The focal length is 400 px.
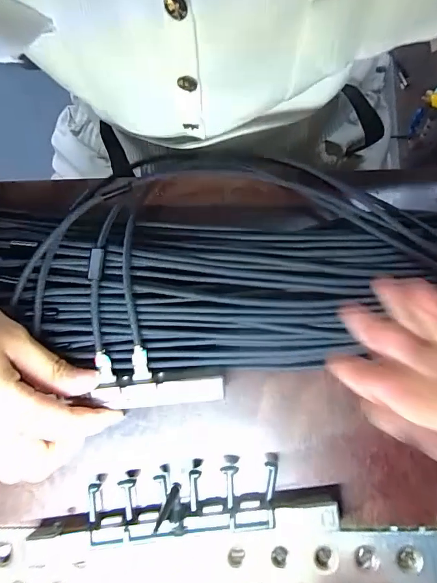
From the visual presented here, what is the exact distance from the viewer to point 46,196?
0.922 ft

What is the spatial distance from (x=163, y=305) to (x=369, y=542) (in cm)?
18.8

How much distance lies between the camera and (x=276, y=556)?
0.789ft

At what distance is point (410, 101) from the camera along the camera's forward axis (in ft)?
2.404

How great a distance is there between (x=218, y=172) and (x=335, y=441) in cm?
19.4

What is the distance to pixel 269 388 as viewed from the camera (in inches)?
10.02

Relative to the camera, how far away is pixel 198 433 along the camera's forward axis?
0.255 metres

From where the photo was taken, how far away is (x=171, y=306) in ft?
0.805

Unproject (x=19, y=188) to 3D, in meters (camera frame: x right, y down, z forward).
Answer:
(-0.145, -0.075, 0.289)

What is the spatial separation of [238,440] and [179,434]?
39 millimetres

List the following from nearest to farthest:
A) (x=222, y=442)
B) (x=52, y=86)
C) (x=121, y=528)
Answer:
(x=121, y=528), (x=222, y=442), (x=52, y=86)

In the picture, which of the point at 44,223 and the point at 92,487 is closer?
the point at 92,487

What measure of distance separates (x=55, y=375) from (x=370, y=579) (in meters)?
0.220

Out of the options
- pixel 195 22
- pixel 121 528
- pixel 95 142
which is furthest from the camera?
pixel 95 142

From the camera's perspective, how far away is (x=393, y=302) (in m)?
0.195

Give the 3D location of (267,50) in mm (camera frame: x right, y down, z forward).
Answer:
(27, -131, 216)

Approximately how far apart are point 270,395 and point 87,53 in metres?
0.217

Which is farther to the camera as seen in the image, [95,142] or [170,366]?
[95,142]

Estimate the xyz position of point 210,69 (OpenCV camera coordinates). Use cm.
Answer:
(-0.5, -12.4, 22.2)

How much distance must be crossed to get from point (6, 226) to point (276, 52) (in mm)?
202

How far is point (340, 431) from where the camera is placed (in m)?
0.247

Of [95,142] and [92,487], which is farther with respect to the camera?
[95,142]

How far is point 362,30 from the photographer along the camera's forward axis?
208 millimetres
